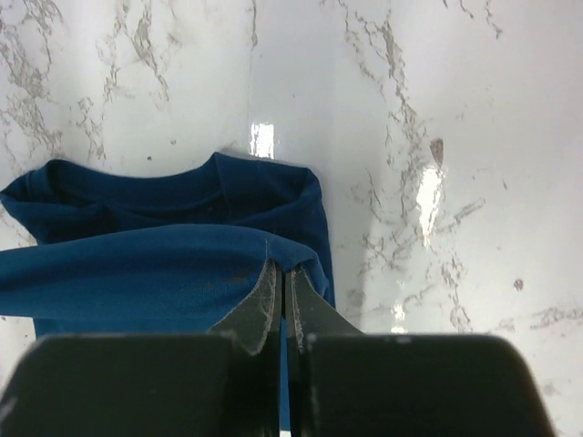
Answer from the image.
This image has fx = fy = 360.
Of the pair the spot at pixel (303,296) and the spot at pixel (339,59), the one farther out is the spot at pixel (339,59).
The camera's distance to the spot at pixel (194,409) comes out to 3 cm.
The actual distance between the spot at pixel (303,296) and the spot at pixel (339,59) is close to 15 cm.
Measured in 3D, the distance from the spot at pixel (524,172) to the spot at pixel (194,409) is 21 cm.
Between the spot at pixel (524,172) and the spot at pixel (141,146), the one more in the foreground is the spot at pixel (524,172).
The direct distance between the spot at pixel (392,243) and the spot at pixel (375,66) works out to 10 cm.
